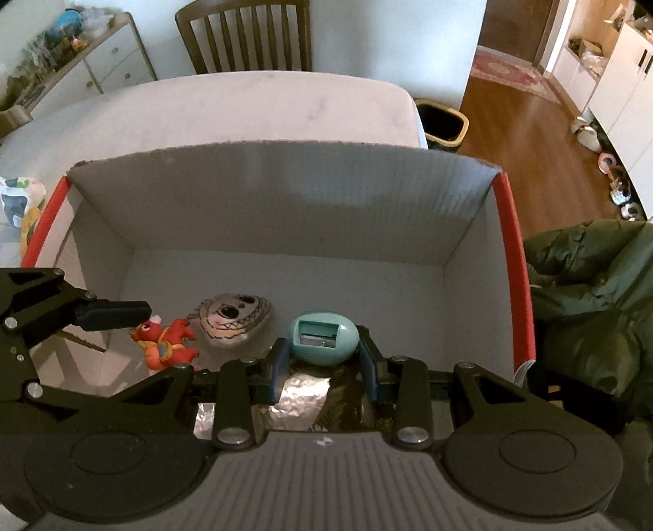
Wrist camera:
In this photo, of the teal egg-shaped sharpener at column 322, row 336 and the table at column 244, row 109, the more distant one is the table.
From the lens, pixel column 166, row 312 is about 0.213 m away.
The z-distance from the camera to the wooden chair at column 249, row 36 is 0.767 m.
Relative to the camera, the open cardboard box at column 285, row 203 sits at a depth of 0.178 m.
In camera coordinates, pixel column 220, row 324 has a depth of 0.172 m.
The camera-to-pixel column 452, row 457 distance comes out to 0.047 m.
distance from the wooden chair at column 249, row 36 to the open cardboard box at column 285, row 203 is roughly 0.943 m
